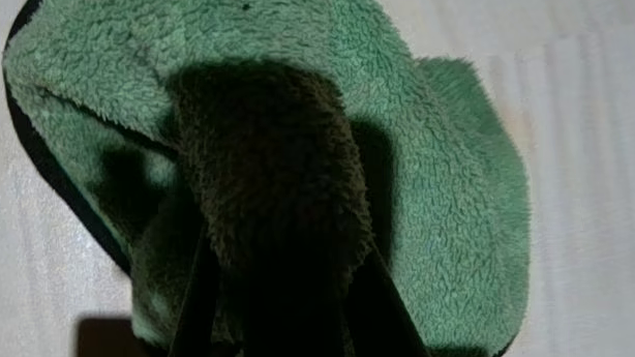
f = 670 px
When the spot at pixel x=428, y=213 and the spot at pixel x=612, y=112 are compared by distance to the camera, the closer is the spot at pixel x=428, y=213.
The camera sees the spot at pixel x=94, y=254 at a depth of 8.3 inches.
From the lens, the spot at pixel x=455, y=57 is about 9.2 inches away.
The distance between the lens and the spot at pixel x=95, y=289 is 8.3 inches.
The spot at pixel x=428, y=213 and the spot at pixel x=50, y=295 are 5.0 inches apart.
From where the picture was taken, the spot at pixel x=575, y=194 is about 9.4 inches away.
From the look of it, the spot at pixel x=50, y=295 is 8.2 inches from the camera.
